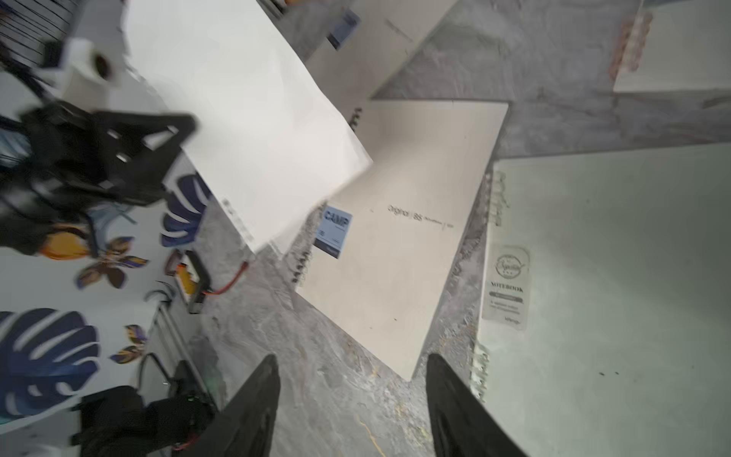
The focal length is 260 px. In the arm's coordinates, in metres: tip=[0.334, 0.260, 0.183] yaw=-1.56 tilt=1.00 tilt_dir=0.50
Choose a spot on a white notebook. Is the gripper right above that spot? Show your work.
White notebook: at (275, 151)
Where the gripper would land: (472, 349)
Offset right in the image ≈ -0.111 m
Offset up in the image ≈ 0.155 m
Image right, in the arm's axes = (cos(yaw), sin(yaw)) = (cos(-1.56), sin(-1.56)) = (0.011, -1.000)
Image up, in the arm's axes = (-sin(yaw), cos(yaw)) = (1.000, 0.011)
Move = offset right * image right + offset up * image up = -0.111 * (0.011, -1.000) + 0.155 * (1.000, 0.011) = (0.154, 0.113) m
Target = tip + move = (0.334, 0.260) + (0.154, 0.113) = (0.488, 0.373) m
Length of the move = sqrt(0.154^2 + 0.113^2) = 0.191 m
Lined up (within 0.02 m)? 0.191 >= 0.02, so no
